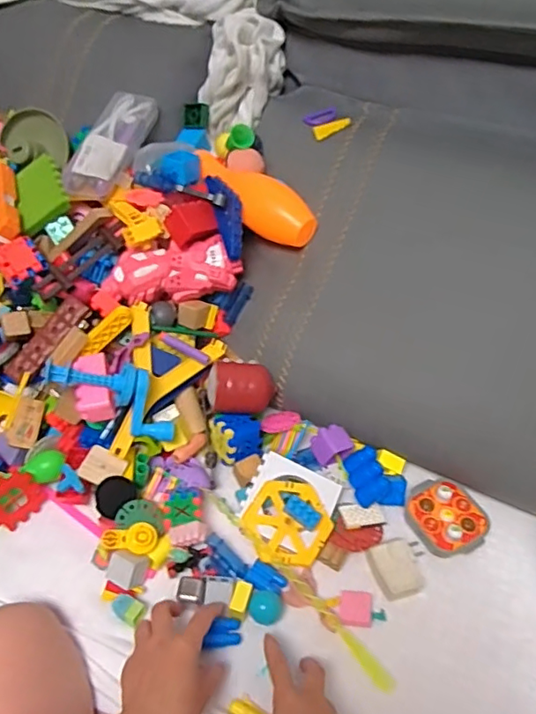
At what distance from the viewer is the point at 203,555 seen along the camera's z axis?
0.593 meters

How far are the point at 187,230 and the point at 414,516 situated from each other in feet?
1.394

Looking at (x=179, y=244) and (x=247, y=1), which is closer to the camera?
(x=179, y=244)

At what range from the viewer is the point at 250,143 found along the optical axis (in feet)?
2.451

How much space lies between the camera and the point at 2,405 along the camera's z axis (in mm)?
678

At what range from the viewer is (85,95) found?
0.809 meters

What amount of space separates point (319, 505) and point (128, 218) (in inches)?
16.02

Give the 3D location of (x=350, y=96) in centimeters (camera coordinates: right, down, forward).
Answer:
(10.8, -34.3, 75.9)

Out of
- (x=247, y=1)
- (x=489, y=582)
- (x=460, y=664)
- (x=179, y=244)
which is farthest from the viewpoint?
(x=247, y=1)

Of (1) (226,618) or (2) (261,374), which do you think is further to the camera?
(2) (261,374)

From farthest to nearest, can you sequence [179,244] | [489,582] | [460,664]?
[179,244]
[489,582]
[460,664]

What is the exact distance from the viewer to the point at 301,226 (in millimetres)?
672

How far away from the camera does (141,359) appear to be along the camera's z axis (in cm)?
65.1

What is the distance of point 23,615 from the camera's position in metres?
0.519

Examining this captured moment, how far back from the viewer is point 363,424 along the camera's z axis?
0.678 metres

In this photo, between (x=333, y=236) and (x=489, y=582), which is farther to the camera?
(x=333, y=236)

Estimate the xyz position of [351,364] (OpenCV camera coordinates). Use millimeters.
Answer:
(101, 11, 678)

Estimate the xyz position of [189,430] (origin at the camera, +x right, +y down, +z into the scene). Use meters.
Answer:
(-0.099, 0.092, 0.681)

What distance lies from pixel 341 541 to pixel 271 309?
0.955ft

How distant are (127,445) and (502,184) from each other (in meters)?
0.526

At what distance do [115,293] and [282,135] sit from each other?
0.316 metres

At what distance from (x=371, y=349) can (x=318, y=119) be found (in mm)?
319

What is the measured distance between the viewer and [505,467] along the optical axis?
2.064 ft
